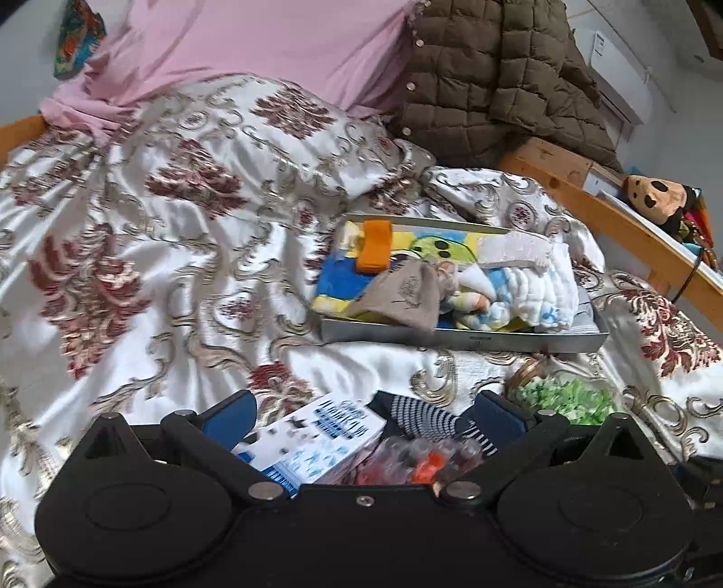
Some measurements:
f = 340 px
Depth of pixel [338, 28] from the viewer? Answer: 0.765 m
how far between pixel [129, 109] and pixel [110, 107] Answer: 0.049 m
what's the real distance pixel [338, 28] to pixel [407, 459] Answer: 1.125 m
